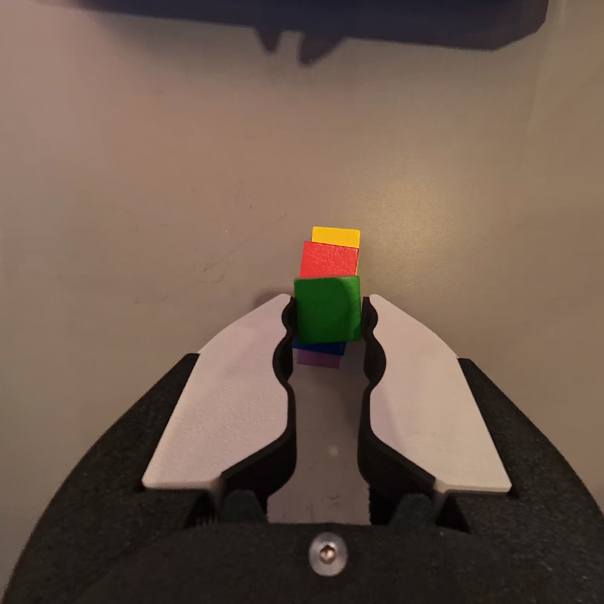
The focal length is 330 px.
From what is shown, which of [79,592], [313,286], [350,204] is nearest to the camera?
[79,592]

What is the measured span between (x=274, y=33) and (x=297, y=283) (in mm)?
158

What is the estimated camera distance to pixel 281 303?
11.8cm

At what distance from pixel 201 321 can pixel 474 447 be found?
0.601 feet

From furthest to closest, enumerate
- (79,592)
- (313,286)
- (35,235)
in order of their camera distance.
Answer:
1. (35,235)
2. (313,286)
3. (79,592)

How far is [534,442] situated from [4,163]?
303 mm

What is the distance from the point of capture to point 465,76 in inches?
7.16

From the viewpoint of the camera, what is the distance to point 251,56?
19.9 cm

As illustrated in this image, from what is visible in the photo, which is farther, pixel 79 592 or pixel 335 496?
pixel 335 496

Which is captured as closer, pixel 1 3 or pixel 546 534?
pixel 546 534

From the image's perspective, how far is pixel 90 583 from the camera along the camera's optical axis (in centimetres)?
5.0

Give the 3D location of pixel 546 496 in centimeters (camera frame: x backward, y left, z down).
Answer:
(-5.6, -4.5, 3.6)

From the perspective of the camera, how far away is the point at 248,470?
0.214 feet

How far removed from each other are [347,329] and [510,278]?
0.406ft

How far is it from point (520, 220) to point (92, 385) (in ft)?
0.94

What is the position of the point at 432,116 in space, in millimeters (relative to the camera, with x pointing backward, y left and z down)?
(-187, -74, -103)

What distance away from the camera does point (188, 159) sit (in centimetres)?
21.0

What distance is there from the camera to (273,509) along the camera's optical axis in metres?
0.22

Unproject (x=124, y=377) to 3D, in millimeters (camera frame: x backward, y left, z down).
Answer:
(-230, 115, 51)

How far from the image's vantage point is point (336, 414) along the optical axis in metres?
0.21

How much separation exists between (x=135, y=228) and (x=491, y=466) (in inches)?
8.82

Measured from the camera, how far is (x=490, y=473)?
0.06 metres

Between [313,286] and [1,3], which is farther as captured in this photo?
[1,3]
